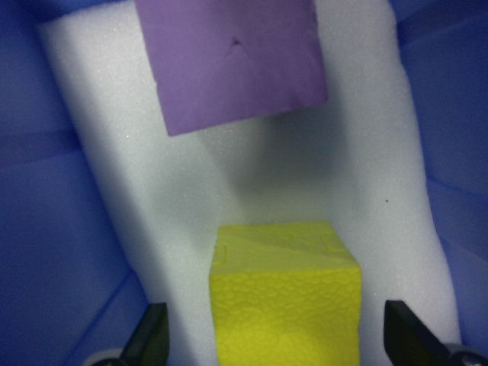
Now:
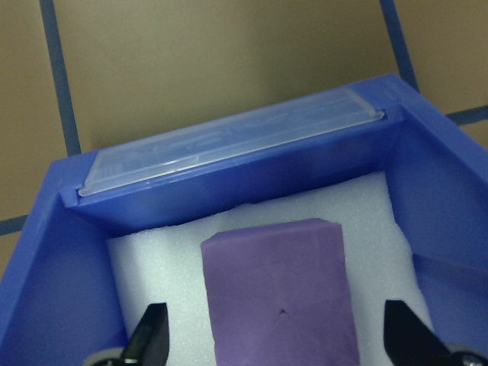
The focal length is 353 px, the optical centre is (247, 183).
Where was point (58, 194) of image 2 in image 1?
out of view
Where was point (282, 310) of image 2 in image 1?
[235, 40]
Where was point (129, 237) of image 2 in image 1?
[62, 20]
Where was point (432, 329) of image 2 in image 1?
[414, 108]
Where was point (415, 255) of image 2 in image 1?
[400, 22]
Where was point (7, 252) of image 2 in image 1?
out of view
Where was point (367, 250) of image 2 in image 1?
[344, 20]
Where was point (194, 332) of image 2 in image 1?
[152, 126]
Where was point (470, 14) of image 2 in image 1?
out of view
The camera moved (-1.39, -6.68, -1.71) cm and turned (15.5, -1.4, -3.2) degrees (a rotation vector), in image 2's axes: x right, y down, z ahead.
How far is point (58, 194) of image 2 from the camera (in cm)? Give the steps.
Same point in image 1: out of view, so can't triangulate
Depth ≈ 17.4 cm
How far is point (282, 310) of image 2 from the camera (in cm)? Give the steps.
Same point in image 1: (235, 40)
Lens distortion: small
Corrected for the turn = (235, 40) rotated by (-15.5, 1.4, 3.2) degrees = (249, 142)
Shift in y = 142 - 310 = -168 px
Pixels from centre = 142 - 183 = -41 px
Depth = (focal length × move down - pixels from centre × move ahead) / shift = (353 × (-6.68) - (-41) × (-1.71)) / (-168) = (-2358.04 - 70.11) / (-168) = -2428.15 / (-168) = 14.5 cm
